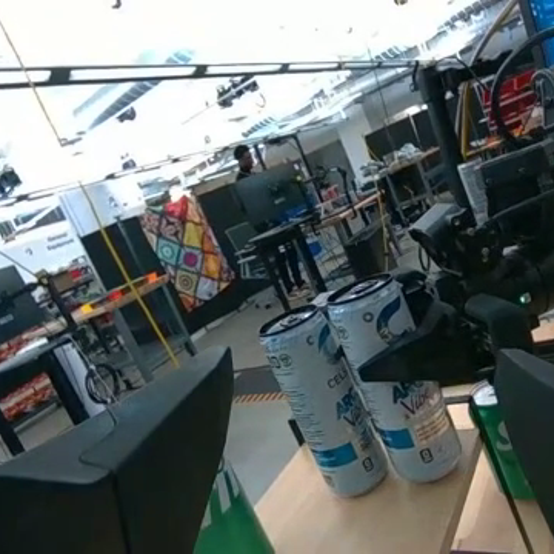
how far till the fingertips are even with the white can located at 300,345
Reply in plain English.
That'd be 24.5 centimeters.

Exercise: find the lateral displacement from the fingertips to the white can located at 300,345. Reply in plain English.
2.6 centimeters left, roughly.

